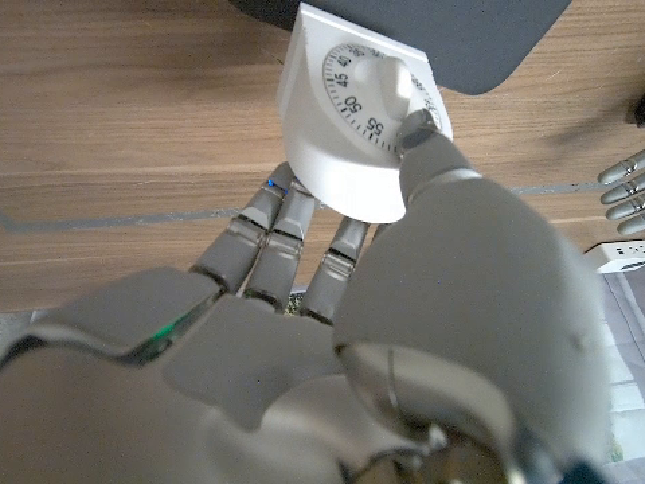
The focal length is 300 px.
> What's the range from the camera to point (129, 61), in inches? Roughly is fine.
10 in
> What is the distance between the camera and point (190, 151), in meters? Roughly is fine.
0.34 m
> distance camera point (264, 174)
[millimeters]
374 mm
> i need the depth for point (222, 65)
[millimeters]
270 mm
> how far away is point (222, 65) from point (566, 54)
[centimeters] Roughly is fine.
34 cm
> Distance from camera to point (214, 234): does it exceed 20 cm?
yes
